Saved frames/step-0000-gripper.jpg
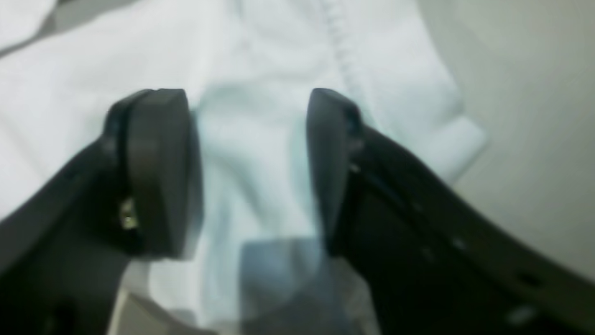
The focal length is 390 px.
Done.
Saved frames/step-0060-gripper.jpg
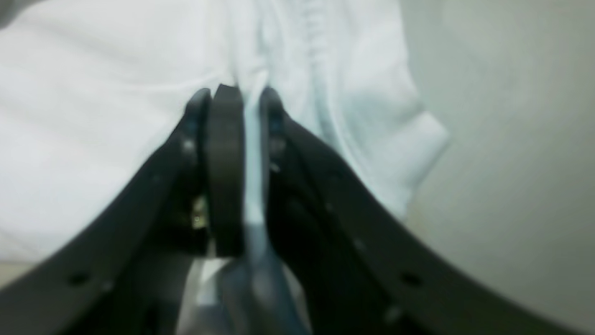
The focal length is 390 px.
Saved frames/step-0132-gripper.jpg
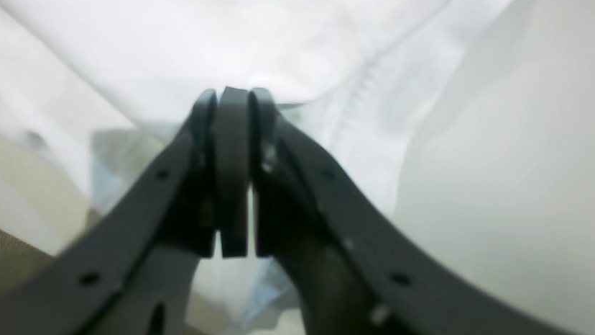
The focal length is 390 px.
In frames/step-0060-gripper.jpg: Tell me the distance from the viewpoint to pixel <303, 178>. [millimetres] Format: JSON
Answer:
{"value_mm": 85}
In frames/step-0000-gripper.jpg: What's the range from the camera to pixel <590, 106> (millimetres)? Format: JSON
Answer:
{"value_mm": 135}
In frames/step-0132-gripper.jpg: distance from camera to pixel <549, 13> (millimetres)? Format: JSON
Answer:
{"value_mm": 157}
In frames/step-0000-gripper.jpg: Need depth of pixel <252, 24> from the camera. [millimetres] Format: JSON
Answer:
{"value_mm": 119}
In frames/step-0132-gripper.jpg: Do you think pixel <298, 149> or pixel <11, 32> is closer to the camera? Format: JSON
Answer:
{"value": "pixel <298, 149>"}
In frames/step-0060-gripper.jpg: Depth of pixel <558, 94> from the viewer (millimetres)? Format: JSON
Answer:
{"value_mm": 129}
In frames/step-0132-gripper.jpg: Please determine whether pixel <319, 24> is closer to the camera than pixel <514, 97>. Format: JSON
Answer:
{"value": true}
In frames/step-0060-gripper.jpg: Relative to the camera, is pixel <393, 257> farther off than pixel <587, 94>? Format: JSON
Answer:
{"value": false}
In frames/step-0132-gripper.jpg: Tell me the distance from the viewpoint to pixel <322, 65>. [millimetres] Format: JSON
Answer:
{"value_mm": 141}
